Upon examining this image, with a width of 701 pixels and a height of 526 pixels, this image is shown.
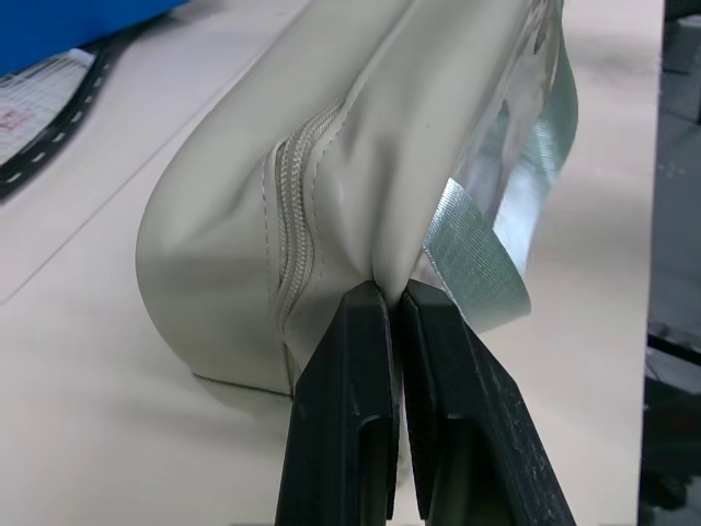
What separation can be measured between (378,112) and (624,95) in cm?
35.0

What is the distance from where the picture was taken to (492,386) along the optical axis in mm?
65

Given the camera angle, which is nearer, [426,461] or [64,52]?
[426,461]

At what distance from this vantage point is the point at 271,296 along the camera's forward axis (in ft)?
0.37

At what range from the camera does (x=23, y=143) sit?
0.38 metres

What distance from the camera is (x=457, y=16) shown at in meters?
0.13

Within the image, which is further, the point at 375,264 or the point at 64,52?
the point at 64,52

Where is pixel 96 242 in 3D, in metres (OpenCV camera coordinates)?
(-0.178, -0.016, 0.301)

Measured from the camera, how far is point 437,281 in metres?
0.12

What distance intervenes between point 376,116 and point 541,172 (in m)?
0.15

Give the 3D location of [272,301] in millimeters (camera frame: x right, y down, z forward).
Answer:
(-21, 10, 114)

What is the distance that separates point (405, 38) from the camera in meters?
0.12

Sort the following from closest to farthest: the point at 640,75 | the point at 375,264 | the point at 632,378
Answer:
the point at 375,264
the point at 632,378
the point at 640,75

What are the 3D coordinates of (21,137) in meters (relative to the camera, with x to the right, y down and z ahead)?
(-0.296, -0.116, 0.384)

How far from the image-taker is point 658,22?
42.0 centimetres

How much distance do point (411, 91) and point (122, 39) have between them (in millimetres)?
509

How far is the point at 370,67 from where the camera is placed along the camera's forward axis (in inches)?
4.74

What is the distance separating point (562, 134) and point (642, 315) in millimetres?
109

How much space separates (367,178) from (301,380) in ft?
0.16

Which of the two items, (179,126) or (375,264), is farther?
(179,126)

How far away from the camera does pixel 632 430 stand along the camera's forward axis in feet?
0.67

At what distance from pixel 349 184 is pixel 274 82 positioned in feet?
0.23

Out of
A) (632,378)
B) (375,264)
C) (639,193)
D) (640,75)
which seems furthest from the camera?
(640,75)
